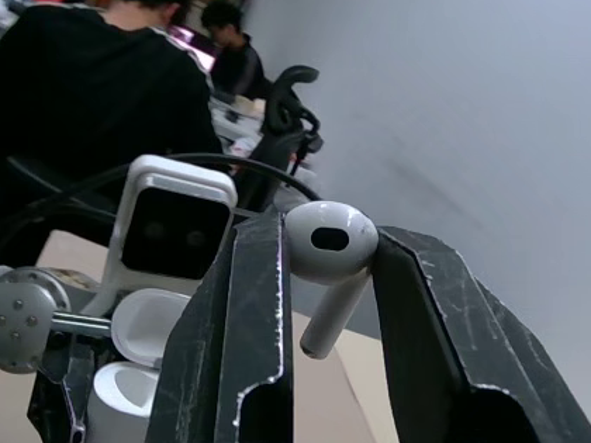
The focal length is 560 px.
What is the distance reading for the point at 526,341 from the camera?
64 millimetres

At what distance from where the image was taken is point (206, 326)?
0.215 feet

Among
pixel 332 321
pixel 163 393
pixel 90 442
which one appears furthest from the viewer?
pixel 90 442

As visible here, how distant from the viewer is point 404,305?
0.079 meters

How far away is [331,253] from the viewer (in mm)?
98

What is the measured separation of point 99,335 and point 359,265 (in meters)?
0.170

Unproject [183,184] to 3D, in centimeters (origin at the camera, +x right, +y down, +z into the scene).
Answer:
(-4.4, -1.5, 21.9)

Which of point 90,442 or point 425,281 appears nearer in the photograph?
point 425,281

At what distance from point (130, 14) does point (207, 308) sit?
1.240 meters

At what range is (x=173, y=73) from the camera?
3.601 ft

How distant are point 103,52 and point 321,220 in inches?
41.49

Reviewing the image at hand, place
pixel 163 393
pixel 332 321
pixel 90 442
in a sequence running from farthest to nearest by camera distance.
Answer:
pixel 90 442 > pixel 332 321 > pixel 163 393

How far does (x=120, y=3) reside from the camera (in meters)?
1.172

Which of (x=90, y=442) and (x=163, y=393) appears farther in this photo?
(x=90, y=442)

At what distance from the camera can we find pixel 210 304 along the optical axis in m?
0.069

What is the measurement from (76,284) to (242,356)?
0.269 m

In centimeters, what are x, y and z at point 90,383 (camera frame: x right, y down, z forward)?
(-8.4, 6.7, 22.8)

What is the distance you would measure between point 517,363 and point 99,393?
0.189 m

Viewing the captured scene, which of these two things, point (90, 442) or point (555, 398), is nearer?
point (555, 398)

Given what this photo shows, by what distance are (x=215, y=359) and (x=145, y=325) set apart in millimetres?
179

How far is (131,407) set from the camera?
0.212 meters

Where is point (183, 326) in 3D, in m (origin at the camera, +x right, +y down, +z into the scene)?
(-0.014, 0.013, 0.067)

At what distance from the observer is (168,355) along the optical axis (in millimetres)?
63
